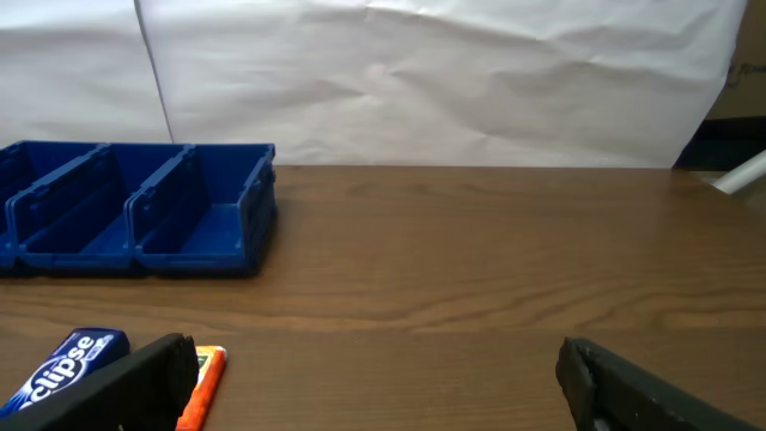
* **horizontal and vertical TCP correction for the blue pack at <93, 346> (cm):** 20.0 to the left / 13.0 down
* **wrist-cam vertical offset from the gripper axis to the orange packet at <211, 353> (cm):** 14.1 down
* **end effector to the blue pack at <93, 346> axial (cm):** 11.7
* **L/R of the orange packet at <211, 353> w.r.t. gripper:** left
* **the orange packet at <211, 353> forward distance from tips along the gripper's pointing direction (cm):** 12.3
